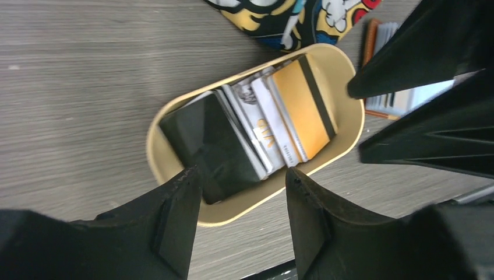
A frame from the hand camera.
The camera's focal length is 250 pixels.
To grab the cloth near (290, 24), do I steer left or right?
Right for the cloth near (290, 24).
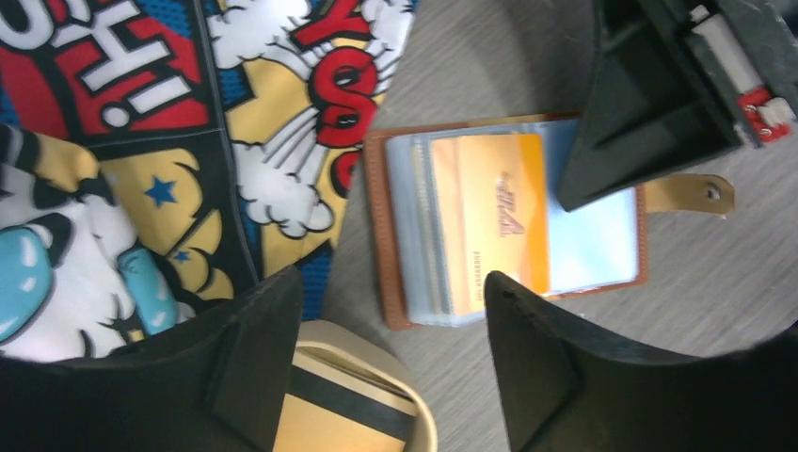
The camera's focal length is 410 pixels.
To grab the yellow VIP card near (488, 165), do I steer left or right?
Right for the yellow VIP card near (488, 165).
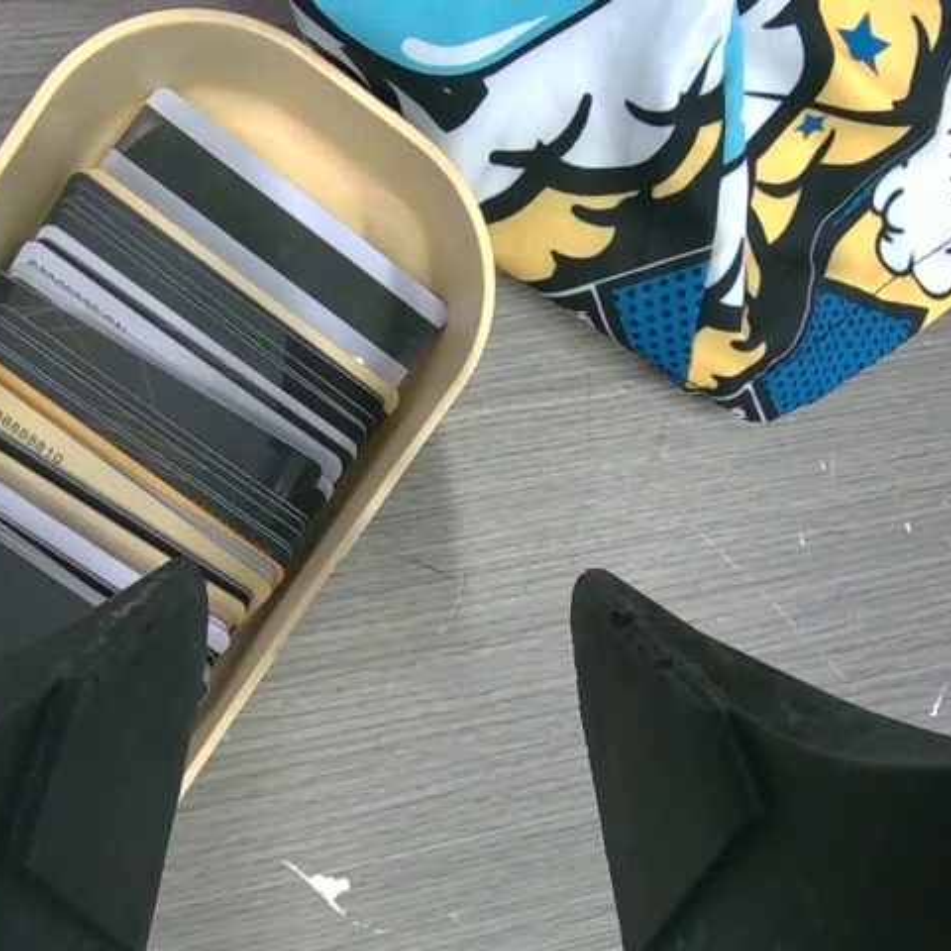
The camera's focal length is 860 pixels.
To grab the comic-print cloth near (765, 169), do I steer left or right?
Right for the comic-print cloth near (765, 169).
